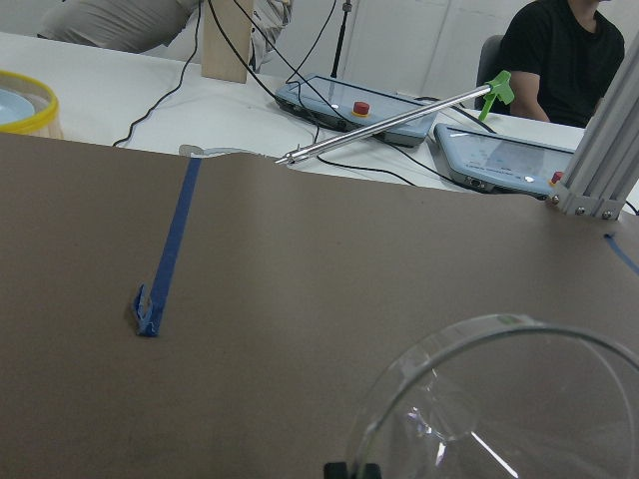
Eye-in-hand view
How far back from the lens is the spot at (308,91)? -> Approx. 34.7 in
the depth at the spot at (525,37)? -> Approx. 50.3 in
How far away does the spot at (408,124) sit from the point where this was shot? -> Approx. 32.8 in
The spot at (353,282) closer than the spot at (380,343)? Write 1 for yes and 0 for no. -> 0
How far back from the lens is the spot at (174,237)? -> Approx. 13.1 in
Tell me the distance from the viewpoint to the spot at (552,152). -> Approx. 34.4 in
